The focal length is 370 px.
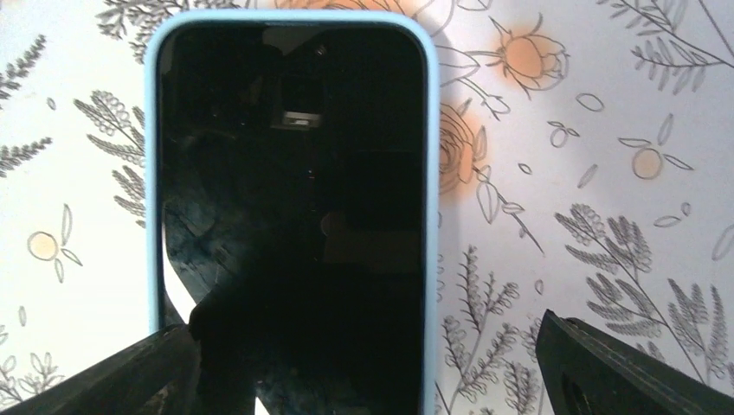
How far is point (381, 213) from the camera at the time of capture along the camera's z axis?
99mm

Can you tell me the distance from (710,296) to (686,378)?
7.4 centimetres

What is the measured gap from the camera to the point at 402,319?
10.3 cm

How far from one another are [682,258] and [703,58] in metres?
0.060

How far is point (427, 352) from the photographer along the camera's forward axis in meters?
0.106

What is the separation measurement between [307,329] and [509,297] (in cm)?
6.0

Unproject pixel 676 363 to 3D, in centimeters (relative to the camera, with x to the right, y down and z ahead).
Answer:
(9.6, 4.8, 11.5)

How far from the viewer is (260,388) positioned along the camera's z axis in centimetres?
10.5

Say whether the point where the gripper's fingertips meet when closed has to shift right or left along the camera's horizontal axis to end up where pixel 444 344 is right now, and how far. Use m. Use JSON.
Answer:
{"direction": "right", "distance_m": 0.021}

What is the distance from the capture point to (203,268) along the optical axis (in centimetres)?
9.9

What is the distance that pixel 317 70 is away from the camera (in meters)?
0.096

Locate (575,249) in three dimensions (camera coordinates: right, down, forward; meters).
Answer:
(0.062, 0.012, 0.112)

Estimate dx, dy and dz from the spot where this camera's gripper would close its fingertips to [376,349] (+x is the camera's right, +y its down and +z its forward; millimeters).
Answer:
(0, 5, 9)

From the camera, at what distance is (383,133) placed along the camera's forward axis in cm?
9.8

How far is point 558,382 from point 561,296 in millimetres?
27

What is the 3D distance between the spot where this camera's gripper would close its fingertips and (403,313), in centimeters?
1.2

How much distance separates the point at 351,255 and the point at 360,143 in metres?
0.030

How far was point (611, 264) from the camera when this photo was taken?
0.112 m

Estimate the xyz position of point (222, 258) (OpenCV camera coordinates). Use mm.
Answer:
(-39, 13, 99)

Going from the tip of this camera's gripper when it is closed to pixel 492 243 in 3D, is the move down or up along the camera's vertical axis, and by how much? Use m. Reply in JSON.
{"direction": "up", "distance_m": 0.024}

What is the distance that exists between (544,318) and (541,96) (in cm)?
6.5

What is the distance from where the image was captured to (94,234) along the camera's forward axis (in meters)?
0.107
